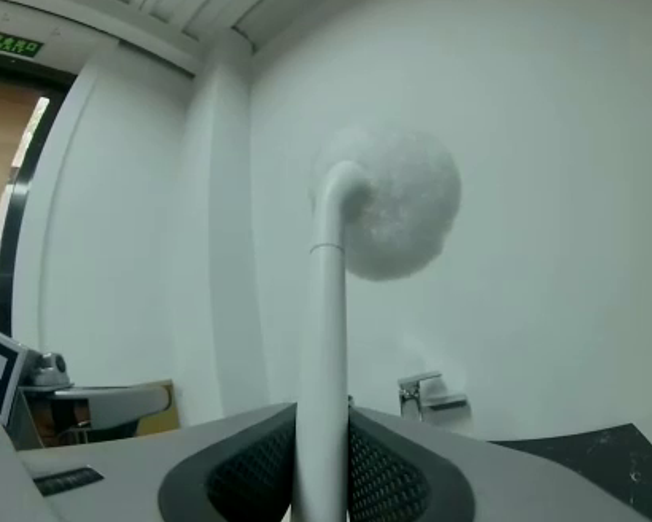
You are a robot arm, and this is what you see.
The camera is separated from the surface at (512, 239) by 484 mm.
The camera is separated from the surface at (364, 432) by 68 mm.
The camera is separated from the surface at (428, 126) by 628 mm.
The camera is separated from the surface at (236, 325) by 827 mm.
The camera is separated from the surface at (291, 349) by 816 mm.
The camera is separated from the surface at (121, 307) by 802 mm.
